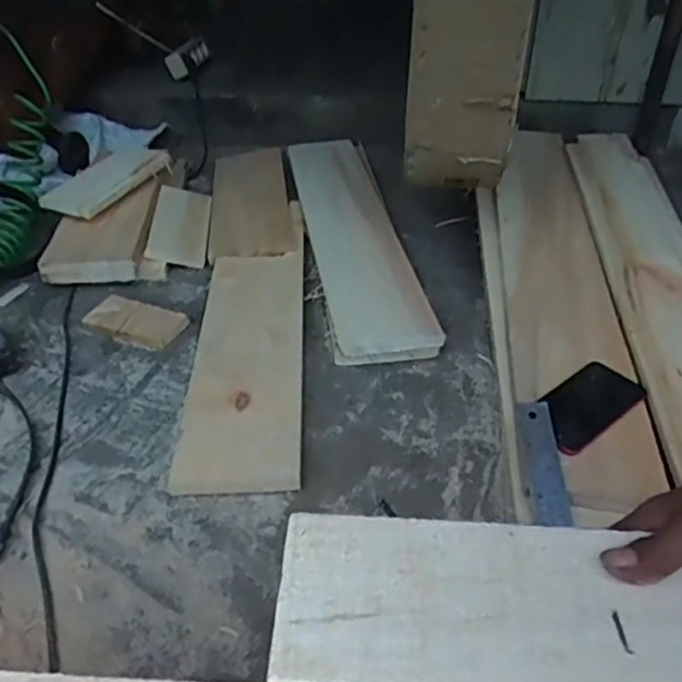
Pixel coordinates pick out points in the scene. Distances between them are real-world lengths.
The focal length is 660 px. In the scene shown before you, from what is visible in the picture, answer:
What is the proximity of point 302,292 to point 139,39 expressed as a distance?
0.711 m

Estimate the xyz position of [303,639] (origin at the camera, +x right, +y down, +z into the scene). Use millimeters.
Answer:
(-20, 159, 353)

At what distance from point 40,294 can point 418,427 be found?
628 millimetres

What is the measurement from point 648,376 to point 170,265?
0.727 meters

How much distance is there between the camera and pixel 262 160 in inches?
50.29

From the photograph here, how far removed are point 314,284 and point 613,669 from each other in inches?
29.35

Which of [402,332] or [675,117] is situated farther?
[675,117]

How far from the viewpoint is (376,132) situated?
1.287m

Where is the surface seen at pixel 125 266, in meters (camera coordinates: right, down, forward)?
(-0.333, -0.116, 1.022)

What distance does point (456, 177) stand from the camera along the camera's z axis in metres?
0.942

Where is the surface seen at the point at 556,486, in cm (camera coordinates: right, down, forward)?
(21.6, 14.5, 66.2)

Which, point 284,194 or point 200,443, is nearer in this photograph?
point 200,443

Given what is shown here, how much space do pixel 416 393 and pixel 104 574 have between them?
0.435 meters

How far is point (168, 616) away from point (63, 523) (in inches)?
6.88

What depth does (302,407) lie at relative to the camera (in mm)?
839

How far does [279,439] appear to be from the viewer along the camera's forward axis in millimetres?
789

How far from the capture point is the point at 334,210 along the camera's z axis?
3.732ft

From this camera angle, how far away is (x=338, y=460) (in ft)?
2.612

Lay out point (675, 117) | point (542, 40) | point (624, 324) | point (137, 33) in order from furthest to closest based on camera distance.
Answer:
point (675, 117), point (137, 33), point (542, 40), point (624, 324)

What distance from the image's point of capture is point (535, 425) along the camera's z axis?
68.6 centimetres

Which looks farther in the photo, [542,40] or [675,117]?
[675,117]

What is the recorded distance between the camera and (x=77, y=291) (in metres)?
1.038

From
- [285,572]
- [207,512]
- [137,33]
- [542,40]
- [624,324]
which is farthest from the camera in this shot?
[137,33]
